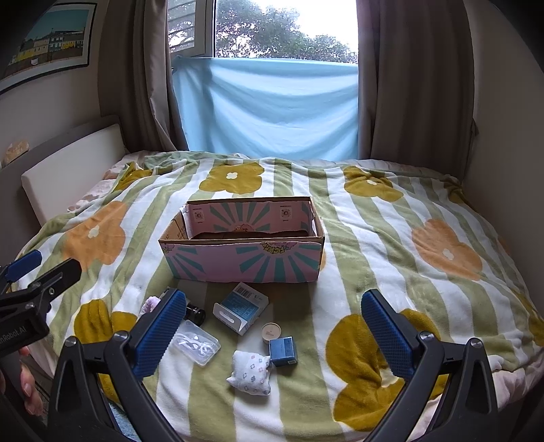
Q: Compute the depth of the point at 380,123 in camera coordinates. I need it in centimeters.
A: 86.7 centimeters
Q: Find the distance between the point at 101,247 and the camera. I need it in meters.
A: 0.462 meters
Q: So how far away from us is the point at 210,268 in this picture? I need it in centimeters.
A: 39.5 centimeters
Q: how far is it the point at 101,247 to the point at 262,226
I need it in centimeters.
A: 48.9 centimeters
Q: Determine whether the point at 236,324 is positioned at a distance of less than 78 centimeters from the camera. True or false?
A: true
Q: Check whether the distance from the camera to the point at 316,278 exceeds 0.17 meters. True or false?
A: true
